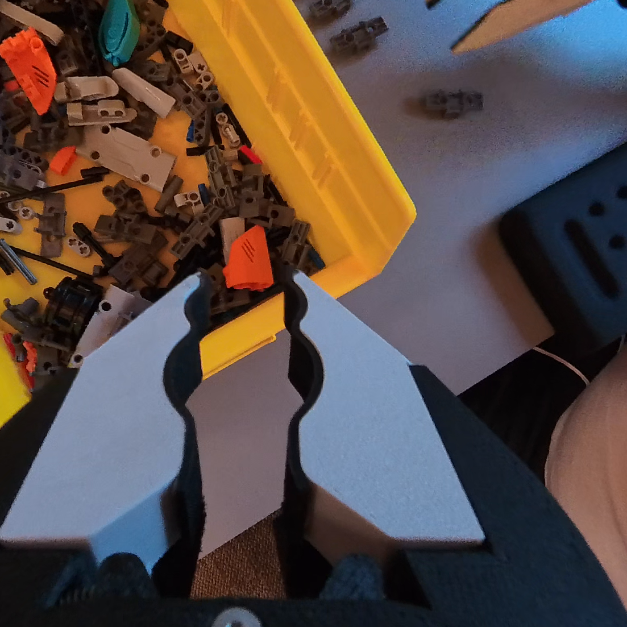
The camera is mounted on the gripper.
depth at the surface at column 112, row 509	63 mm.
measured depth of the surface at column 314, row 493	70 mm.
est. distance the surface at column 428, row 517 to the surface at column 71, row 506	52 mm.
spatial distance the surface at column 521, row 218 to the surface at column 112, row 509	293 mm.
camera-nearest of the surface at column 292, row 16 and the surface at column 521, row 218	The surface at column 292, row 16.
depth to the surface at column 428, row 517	69 mm.
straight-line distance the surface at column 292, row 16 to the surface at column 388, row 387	170 mm.
